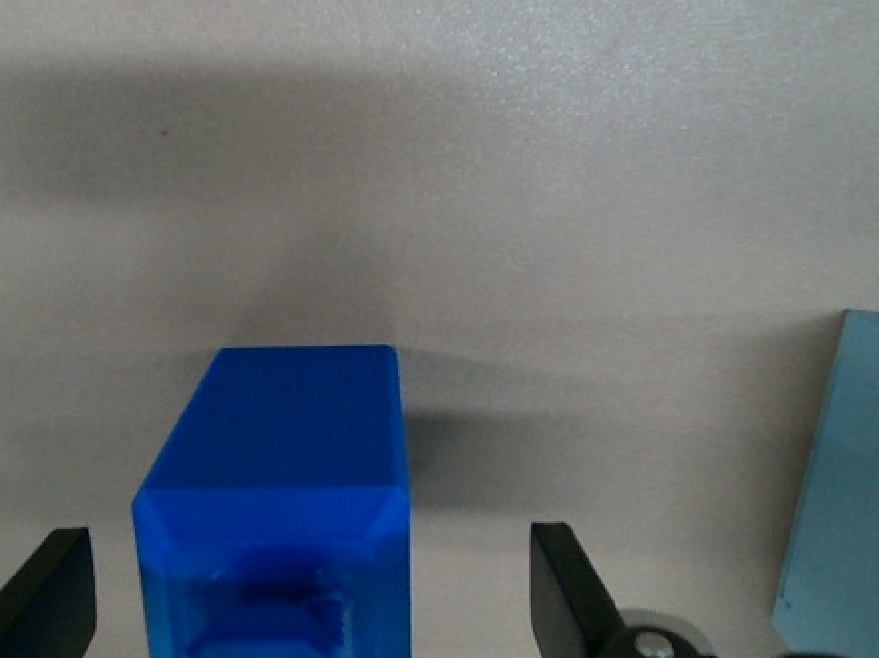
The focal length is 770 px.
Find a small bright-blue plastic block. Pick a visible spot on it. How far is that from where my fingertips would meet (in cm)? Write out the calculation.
Where the fingertips would meet: pixel (318, 523), depth ≈ 15.5 cm
Small bright-blue plastic block: pixel (271, 507), depth ≈ 12.4 cm
Ahead = object depth − fingertip depth = 12.4 − 15.5 = -3.1 cm
Right of the fingertips ≈ -0.6 cm
Down from the fingertips ≈ -1.3 cm
Total distance = √(ahead² + right² + down²) = √((-3.1)² + (-0.6)² + (-1.3)²) = 3.4 cm
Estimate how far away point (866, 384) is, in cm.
17.7
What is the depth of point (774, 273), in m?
0.185
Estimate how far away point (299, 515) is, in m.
0.124
